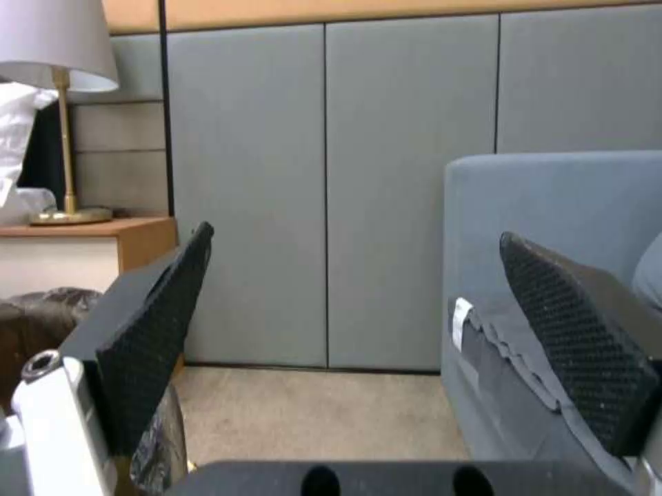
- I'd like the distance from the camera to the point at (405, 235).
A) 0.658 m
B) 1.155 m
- B)
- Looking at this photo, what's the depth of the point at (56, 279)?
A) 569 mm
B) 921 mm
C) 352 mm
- B)
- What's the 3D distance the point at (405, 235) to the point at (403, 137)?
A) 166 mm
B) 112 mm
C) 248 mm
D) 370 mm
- C)
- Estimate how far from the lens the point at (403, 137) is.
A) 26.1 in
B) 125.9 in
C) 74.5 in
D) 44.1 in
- D)
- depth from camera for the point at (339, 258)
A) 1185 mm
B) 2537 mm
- A)
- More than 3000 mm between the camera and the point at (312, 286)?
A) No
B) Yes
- A)
